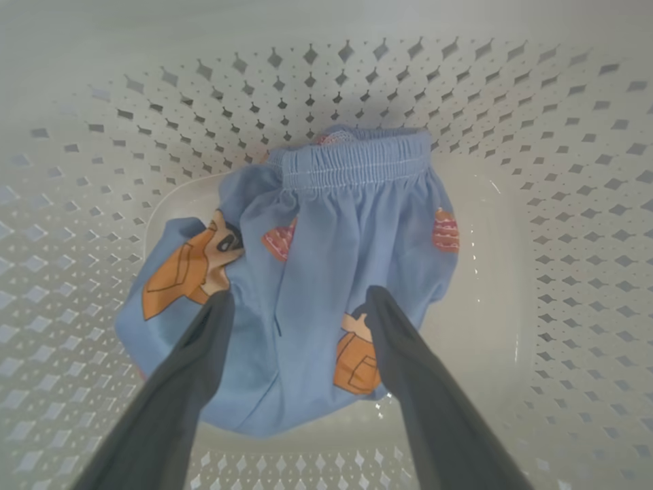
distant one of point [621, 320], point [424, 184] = point [621, 320]
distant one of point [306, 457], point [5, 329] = point [306, 457]
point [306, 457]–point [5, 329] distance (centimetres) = 16.2
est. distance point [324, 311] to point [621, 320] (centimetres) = 13.9
